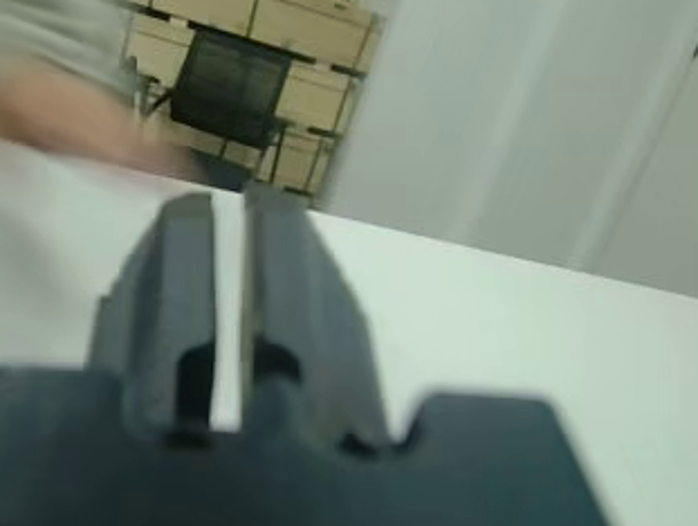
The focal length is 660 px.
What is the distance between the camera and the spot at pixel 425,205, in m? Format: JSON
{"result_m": 2.98}

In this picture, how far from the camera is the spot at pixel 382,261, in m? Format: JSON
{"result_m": 0.63}

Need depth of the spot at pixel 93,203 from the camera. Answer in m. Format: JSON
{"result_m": 0.51}

